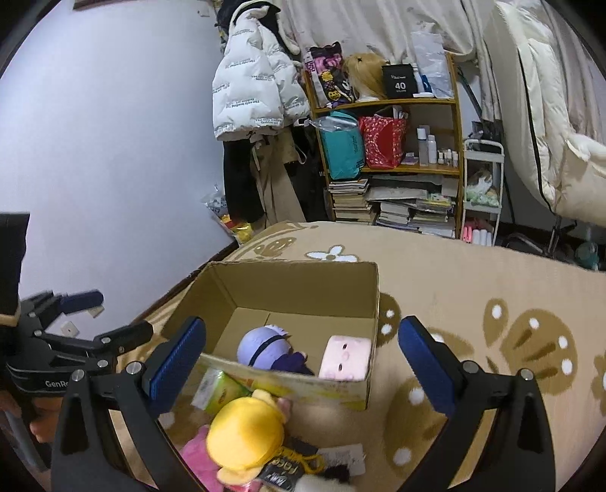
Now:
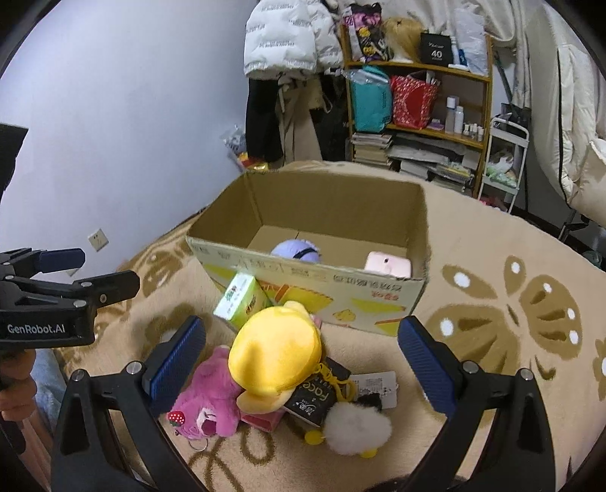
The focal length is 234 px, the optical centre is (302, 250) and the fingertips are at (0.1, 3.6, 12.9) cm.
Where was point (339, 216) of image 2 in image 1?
[303, 298]
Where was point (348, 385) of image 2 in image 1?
[317, 458]
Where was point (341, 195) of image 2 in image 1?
[301, 281]
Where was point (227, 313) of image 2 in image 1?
[202, 405]
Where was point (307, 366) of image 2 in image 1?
[270, 451]
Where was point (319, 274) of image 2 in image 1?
[273, 377]
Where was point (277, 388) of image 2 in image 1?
[247, 466]
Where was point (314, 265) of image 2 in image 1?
[271, 372]
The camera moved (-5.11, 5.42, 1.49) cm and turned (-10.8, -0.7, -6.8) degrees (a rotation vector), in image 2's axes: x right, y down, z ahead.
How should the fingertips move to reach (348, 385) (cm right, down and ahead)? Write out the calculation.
In image 1: (317, 458)
Lens distortion: too large to triangulate
Estimated depth ≈ 19.2 cm
Right of the camera ≈ 4.3 cm
Down from the camera ≈ 12.7 cm
Offset = (right, down, depth) − fingertips = (4.3, 12.7, 19.2) − (0.1, 3.6, 12.9) = (4.2, 9.1, 6.3) cm
Between the fingers? no
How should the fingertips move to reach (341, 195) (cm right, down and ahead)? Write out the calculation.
In image 1: (301, 281)
Lens distortion: small
Without the rotation = (301, 281) rotated by (10.8, 0.7, 6.8) degrees = (303, 237)
Disparity in y = 237 − 195 = 42 px
Pixels from centre = 237 − 250 = -13 px
Depth = (focal length × move down − pixels from centre × move ahead) ÷ disparity = (234 × 5.42 − (-13) × 1.49) ÷ 42 = (1268.28 − (-19.37)) ÷ 42 = 1287.65 ÷ 42 = 30.7 cm
Right of the camera ≈ 5.3 cm
Down from the camera ≈ -7.4 cm
Offset = (right, down, depth) − fingertips = (5.3, -7.4, 30.7) − (0.1, 3.6, 12.9) = (5.2, -11.0, 17.8) cm
Between the fingers? no
